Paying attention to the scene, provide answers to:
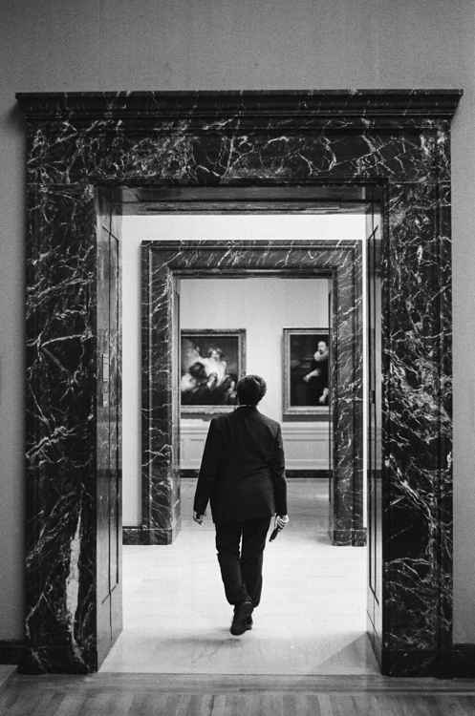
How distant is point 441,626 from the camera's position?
4.17 metres

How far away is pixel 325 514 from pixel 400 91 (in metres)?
6.53

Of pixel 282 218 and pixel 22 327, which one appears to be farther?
pixel 282 218

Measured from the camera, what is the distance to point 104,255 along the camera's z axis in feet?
14.7

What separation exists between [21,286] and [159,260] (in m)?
3.62

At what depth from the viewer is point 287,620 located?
528 centimetres

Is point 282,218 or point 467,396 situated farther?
point 282,218

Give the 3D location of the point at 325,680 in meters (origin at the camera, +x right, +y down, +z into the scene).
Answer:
(0.50, 1.83, 4.16)

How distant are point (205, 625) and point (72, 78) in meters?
3.71

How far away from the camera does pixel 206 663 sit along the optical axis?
4.41m

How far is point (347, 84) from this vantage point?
167 inches

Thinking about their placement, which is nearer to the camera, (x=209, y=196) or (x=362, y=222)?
(x=209, y=196)

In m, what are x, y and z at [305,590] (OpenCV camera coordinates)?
(0.56, 1.94, 6.10)

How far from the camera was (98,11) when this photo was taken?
169 inches

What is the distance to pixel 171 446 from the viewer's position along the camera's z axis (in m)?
7.82

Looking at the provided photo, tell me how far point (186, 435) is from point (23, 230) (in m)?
8.70

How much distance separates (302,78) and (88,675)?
3.66 metres

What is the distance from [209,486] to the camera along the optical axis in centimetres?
484

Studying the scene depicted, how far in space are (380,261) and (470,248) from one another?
20.2 inches

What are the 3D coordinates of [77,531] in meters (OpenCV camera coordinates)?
(-0.92, 1.00, 4.24)

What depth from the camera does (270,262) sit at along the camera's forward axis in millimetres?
7809
